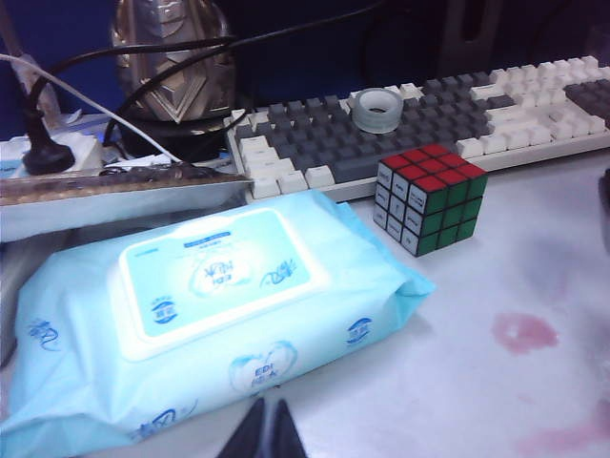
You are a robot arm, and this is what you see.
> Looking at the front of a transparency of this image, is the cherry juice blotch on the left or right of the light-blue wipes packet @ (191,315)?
right
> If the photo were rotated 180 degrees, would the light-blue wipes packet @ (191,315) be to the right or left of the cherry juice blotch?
right
